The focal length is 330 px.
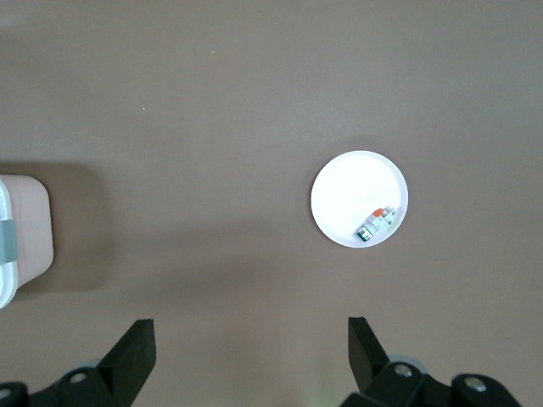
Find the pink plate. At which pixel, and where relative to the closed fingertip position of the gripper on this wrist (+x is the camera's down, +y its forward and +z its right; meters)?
(344, 195), offset (-0.078, 0.466, 0.146)

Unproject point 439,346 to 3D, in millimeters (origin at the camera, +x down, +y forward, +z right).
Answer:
(292, 672, 343)

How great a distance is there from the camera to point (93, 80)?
0.614 m

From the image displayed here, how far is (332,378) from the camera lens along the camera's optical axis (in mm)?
680

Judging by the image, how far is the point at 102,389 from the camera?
9.7cm

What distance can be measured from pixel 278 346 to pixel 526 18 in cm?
78.2

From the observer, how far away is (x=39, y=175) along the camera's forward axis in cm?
63.3

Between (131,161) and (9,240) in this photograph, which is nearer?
(9,240)

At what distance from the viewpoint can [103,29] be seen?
0.603m

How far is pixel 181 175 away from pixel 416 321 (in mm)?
556

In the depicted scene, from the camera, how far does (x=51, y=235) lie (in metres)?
0.635

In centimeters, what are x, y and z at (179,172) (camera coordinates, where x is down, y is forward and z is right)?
(-6.2, 63.3, -18.1)

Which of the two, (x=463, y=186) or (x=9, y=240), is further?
(x=463, y=186)

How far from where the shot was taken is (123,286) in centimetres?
65.9

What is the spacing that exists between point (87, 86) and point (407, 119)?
1.997ft

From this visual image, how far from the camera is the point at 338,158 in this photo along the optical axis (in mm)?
618

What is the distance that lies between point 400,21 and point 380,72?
0.098m
